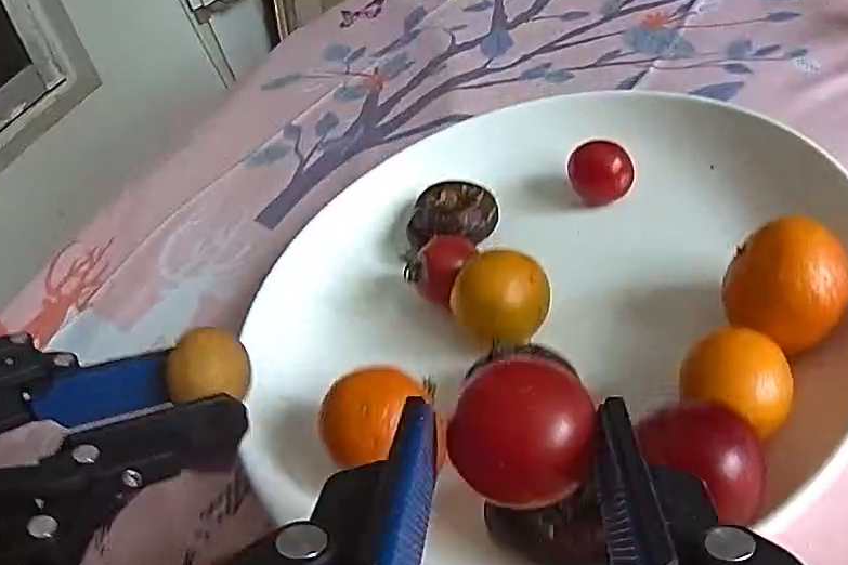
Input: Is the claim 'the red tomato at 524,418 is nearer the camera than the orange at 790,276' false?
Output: no
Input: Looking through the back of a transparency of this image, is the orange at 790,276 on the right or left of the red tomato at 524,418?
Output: left
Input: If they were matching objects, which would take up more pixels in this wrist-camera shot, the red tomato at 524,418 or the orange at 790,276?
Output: the red tomato
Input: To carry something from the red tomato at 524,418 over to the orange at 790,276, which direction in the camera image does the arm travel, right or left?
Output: right
